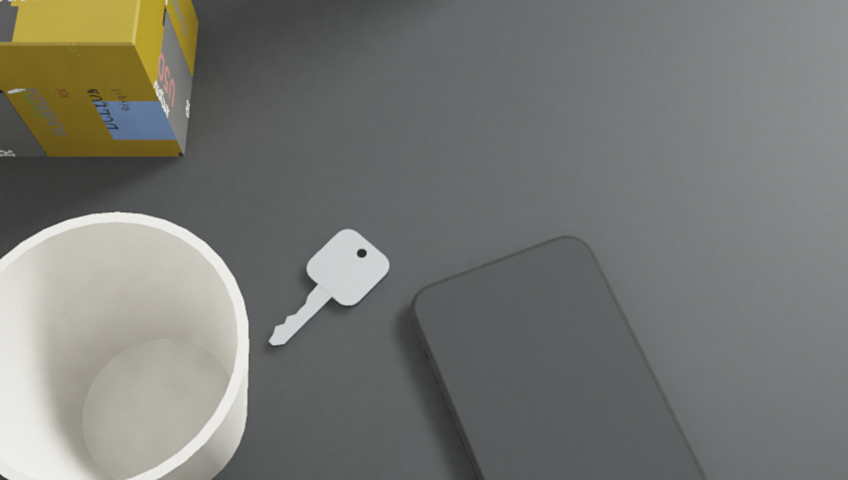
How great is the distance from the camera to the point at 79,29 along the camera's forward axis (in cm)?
34.5

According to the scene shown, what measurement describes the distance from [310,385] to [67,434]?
0.083 m

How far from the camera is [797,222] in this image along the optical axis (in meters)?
0.401

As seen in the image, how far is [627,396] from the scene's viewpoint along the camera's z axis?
1.200ft

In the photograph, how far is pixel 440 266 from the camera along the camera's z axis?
0.395m

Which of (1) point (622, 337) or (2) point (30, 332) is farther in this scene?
(1) point (622, 337)

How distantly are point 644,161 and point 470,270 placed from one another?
3.34 inches

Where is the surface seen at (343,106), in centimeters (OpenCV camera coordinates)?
(-3.2, -5.3, 42.3)

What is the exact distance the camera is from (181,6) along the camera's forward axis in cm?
40.8

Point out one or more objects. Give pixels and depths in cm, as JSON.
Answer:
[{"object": "key", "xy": [337, 280], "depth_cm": 38.9}]

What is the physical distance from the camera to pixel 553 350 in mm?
373

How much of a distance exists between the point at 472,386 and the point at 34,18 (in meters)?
0.192

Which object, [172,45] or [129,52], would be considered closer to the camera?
[129,52]

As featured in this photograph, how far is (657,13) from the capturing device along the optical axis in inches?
17.32

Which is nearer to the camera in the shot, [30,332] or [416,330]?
[30,332]

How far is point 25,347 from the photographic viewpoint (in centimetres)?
33.3

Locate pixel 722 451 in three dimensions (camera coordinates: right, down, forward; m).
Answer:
(0.104, 0.073, 0.366)

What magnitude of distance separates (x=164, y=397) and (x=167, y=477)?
78 millimetres
